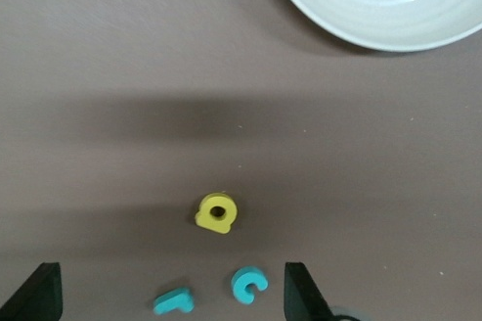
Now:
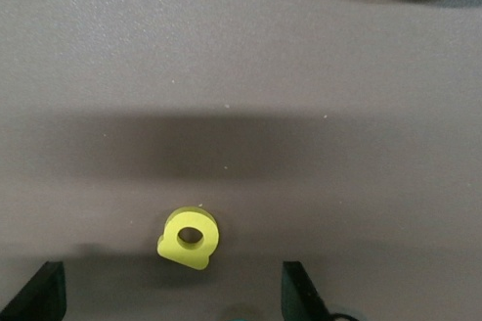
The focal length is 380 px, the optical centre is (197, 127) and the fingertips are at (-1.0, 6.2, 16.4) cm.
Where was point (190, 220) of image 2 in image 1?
[217, 201]
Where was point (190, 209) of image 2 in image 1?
[216, 195]
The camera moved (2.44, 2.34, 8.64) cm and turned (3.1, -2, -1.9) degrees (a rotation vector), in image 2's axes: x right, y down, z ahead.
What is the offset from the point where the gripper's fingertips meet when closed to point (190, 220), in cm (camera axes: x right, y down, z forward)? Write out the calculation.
Match in image 1: (217, 201)
Lens distortion: small
Corrected for the turn = (217, 201) rotated by (-3.1, 2, 1.9) degrees = (228, 224)
Disparity in x = 228 - 190 = 38 px
Pixels from centre = 228 - 197 = 31 px
Depth = (focal length × move right - pixels from centre × move ahead) / disparity = (380 × 2.44 - 31 × 8.64) / 38 = (927.2 - 267.84) / 38 = 659.36 / 38 = 17.4 cm
Right of the camera = (x - centre x) × depth / focal length = (190 - 197) × 17.4 / 380 = -0.3 cm
Down from the camera = (y - centre y) × depth / focal length = (220 - 127) × 17.4 / 380 = 4.3 cm
From the fingertips = (right, down, depth) - fingertips = (-0.3, 4.3, 17.4) - (-1.0, 6.2, 16.4) = (0.7, -1.9, 1.0) cm
Is that point where the fingertips would close? no
